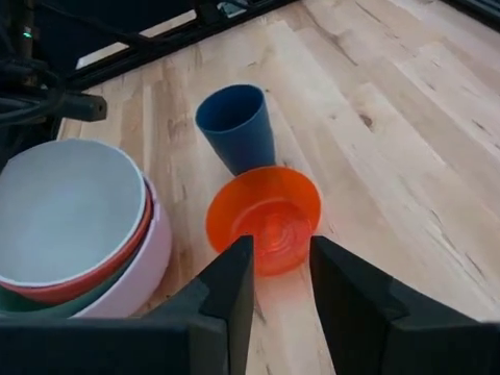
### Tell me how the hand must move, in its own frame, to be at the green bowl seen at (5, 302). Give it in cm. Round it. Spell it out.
twenty-two centimetres to the left, fourteen centimetres down, fourteen centimetres forward

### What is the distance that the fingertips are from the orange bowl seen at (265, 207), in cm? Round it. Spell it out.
twenty-eight centimetres

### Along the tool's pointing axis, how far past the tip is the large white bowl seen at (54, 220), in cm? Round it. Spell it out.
twenty-two centimetres

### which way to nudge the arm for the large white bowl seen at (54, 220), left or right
left

